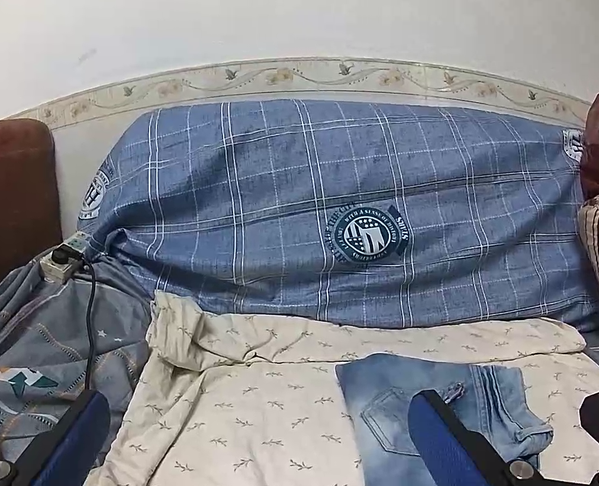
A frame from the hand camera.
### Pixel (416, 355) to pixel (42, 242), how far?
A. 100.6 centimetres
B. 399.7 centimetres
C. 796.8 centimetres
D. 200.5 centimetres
A

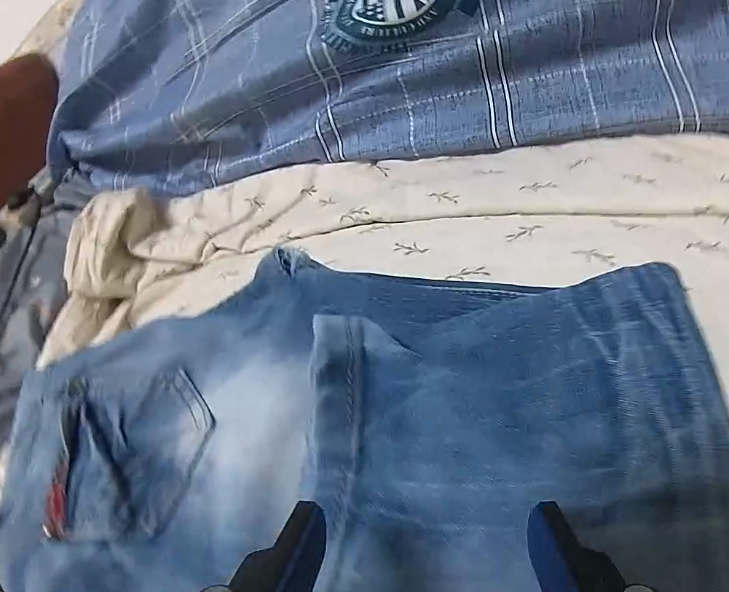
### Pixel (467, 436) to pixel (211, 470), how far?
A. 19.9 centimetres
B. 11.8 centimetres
B

